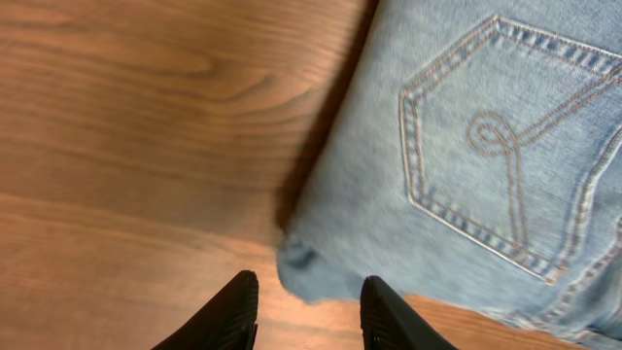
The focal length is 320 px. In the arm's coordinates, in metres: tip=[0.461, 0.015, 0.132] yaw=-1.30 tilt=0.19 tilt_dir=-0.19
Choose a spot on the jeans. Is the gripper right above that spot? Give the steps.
Jeans: at (461, 203)
Spot straight below the gripper: (294, 168)
Offset right in the image ≈ 0.124 m
Offset up in the image ≈ -0.027 m
Image right, in the arm's axes = (cos(yaw), sin(yaw)) = (cos(-1.30), sin(-1.30)) = (0.267, -0.964)
Image up, in the arm's axes = (-sin(yaw), cos(yaw)) = (0.964, 0.267)
Move = offset right · image right + offset up · image up = 0.124 · (0.267, -0.964) + (-0.027) · (0.964, 0.267) = (0.007, -0.127) m
New position = tip + move = (0.461, 0.015) + (0.007, -0.127) = (0.468, -0.112) m
Distance to move = √(0.007² + (-0.127)²) = 0.127 m
Lined up (within 0.02 m)? 0.127 ≥ 0.02, so no
